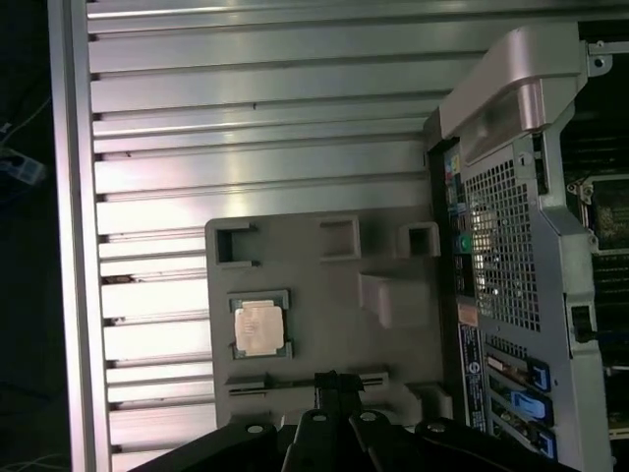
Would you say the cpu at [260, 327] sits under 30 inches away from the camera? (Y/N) Y
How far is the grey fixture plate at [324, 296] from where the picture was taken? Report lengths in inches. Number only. 14.4
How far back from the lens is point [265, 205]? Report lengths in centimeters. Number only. 37.3
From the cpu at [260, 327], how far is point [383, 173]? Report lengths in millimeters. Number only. 186
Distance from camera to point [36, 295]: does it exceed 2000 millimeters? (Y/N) N
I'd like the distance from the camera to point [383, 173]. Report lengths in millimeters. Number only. 378
